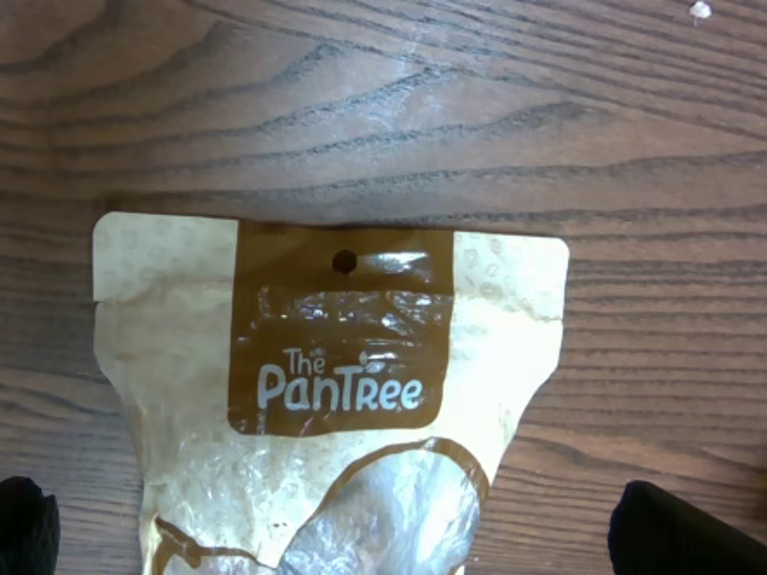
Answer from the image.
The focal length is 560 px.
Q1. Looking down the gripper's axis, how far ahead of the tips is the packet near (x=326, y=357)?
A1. 7.8 cm

